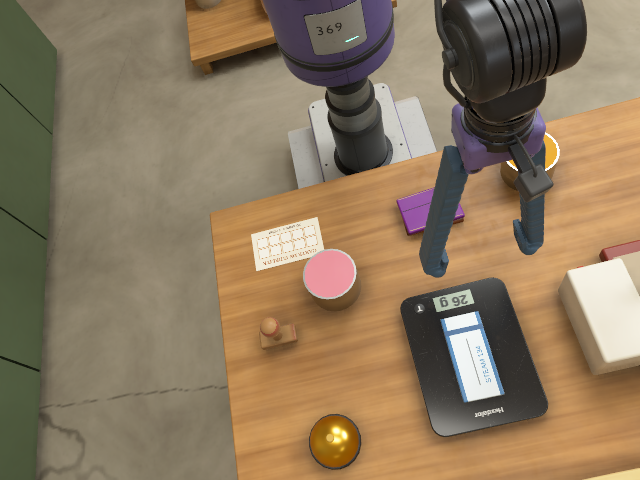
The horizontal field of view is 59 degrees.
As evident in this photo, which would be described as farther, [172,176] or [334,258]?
[172,176]

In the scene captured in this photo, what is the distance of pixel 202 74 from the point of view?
8.277 ft

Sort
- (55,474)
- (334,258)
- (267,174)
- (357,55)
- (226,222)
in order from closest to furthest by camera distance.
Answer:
1. (334,258)
2. (226,222)
3. (357,55)
4. (55,474)
5. (267,174)

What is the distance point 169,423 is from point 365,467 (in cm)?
120.2

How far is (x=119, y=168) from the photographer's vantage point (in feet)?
7.807

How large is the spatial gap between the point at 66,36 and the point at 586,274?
2817mm

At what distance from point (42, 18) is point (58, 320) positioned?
1.725 meters

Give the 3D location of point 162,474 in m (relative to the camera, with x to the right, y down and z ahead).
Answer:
(-0.500, 0.744, 1.791)

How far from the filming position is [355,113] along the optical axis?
5.199 feet

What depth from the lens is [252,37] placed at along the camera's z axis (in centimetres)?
239.1

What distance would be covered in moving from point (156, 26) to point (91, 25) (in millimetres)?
371

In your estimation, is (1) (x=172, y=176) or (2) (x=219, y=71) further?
(2) (x=219, y=71)

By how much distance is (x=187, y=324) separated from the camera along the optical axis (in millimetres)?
2002

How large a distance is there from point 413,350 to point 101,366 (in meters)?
1.477

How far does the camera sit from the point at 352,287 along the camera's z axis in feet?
2.942

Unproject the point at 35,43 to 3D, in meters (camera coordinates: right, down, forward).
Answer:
(-1.296, -0.895, 2.570)

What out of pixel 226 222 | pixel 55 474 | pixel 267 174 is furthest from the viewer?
pixel 267 174

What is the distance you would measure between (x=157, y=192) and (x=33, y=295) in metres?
0.598

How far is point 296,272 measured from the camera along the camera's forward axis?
99.1 cm

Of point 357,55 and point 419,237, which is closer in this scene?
point 419,237

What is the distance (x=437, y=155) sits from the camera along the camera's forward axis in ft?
3.405

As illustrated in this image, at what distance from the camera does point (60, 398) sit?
1.975m

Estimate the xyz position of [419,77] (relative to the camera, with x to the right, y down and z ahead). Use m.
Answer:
(0.401, -0.655, 2.274)
